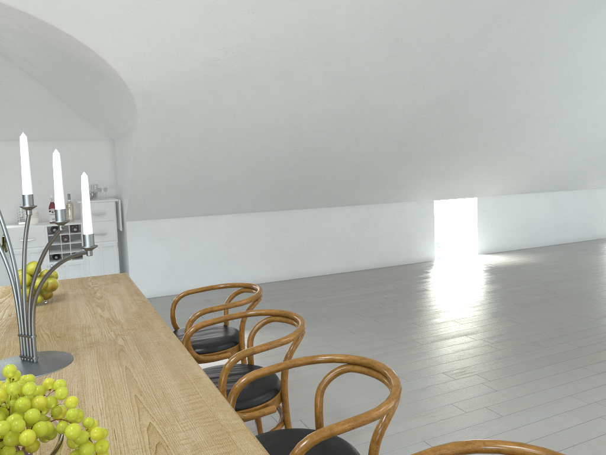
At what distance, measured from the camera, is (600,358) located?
3.71m

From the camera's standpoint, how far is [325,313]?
5.15m

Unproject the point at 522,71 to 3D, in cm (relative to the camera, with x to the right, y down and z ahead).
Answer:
(239, -152, 571)

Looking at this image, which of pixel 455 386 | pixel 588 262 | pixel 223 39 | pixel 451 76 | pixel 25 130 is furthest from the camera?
pixel 588 262

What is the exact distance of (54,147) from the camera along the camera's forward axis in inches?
246

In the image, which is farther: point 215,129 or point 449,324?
point 215,129

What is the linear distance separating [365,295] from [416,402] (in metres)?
2.70

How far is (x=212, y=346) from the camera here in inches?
111

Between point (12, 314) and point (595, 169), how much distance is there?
8.80m

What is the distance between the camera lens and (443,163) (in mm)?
6934

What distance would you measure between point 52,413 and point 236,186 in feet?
16.8

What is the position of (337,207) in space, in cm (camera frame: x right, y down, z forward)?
(47, -6, 712)

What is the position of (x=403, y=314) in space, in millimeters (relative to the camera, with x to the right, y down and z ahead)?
(964, 984, 5009)

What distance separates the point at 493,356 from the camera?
383 cm

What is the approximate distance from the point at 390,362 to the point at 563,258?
5.00 meters

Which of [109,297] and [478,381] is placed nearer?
[109,297]

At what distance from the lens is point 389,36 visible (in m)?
4.68

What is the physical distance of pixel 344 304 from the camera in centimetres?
549

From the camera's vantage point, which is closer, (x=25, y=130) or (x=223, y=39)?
(x=223, y=39)

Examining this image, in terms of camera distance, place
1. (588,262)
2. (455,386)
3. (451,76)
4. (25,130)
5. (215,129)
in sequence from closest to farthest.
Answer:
1. (455,386)
2. (215,129)
3. (451,76)
4. (25,130)
5. (588,262)

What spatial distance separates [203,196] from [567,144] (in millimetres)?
5220

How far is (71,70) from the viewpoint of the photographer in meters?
4.66

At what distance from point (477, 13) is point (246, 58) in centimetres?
215
